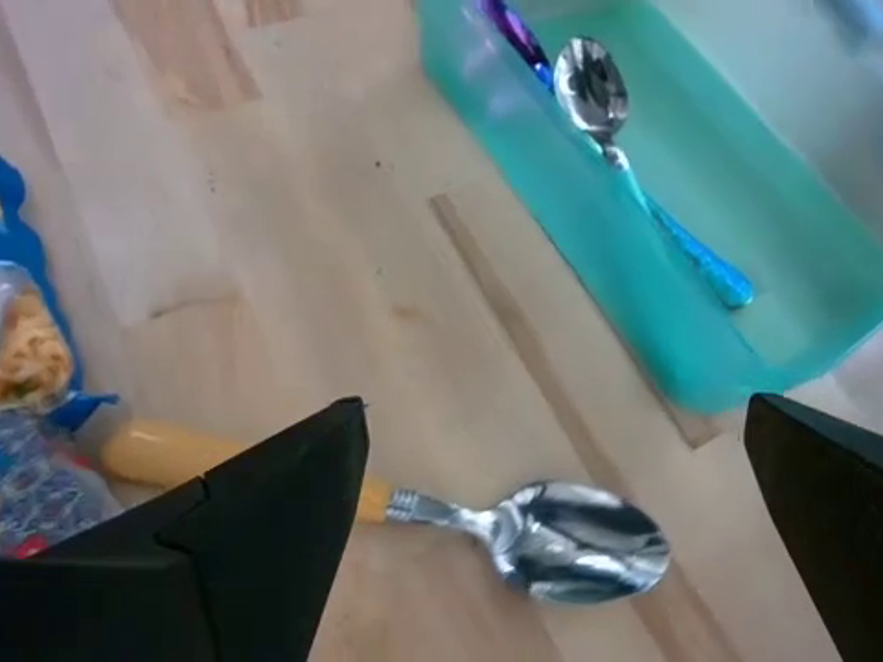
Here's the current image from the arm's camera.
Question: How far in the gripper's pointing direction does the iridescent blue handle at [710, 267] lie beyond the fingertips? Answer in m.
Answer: Approx. 0.182 metres.

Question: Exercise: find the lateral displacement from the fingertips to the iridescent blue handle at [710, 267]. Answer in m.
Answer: Maybe 0.082 metres right.

